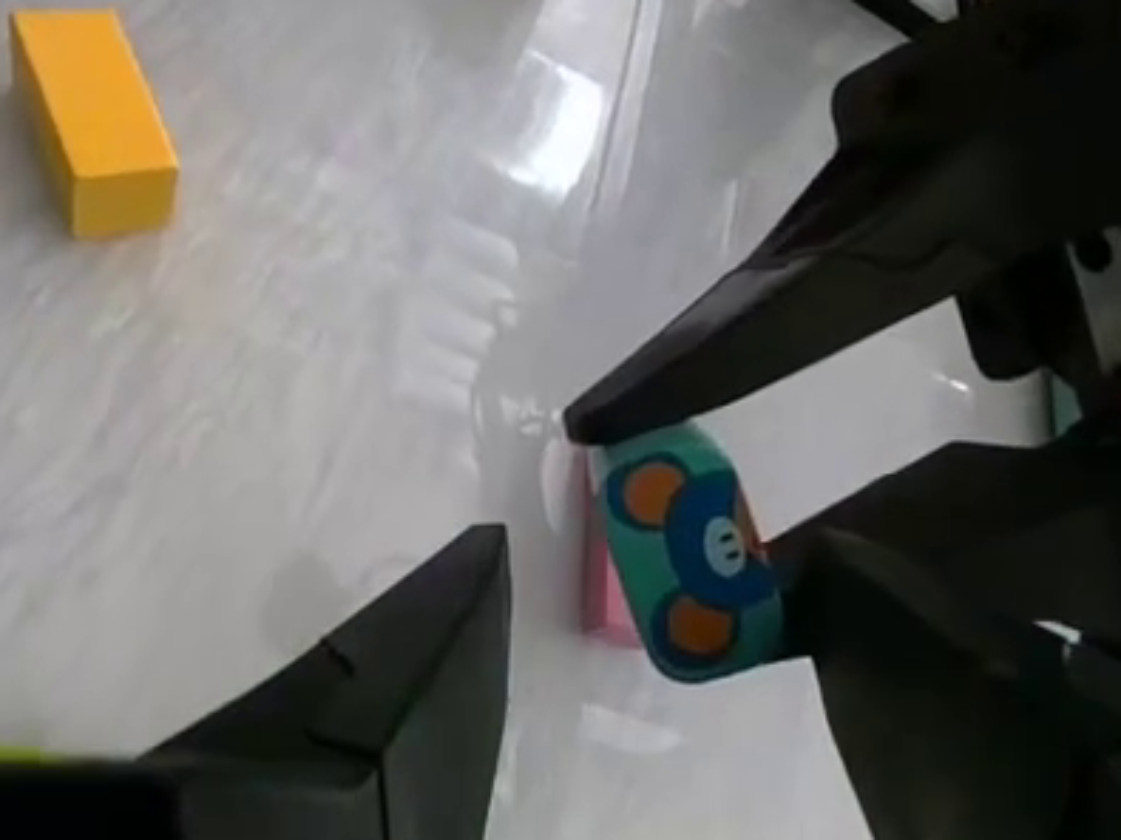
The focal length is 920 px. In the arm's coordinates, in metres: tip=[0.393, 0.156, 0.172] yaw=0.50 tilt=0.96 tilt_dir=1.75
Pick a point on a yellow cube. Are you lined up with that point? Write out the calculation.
Yellow cube: pixel (103, 143)
Where the gripper would land if lowered vertically: (652, 576)
Gap right in the image: about -0.096 m
Gap up in the image: about 0.158 m
Image right, in the arm's axes = (cos(yaw), sin(yaw)) = (cos(0.50), sin(0.50)) = (0.878, 0.479)
Image up, in the arm's axes = (-sin(yaw), cos(yaw)) = (-0.479, 0.878)
Move = gap right * image right + gap up * image up = -0.096 * (0.878, 0.479) + 0.158 * (-0.479, 0.878) = (-0.160, 0.093) m
New position = tip + move = (0.393, 0.156) + (-0.160, 0.093) = (0.233, 0.249) m
Length of the move = sqrt((-0.160)^2 + 0.093^2) = 0.185 m
Lined up (within 0.02 m)? 0.185 >= 0.02, so no
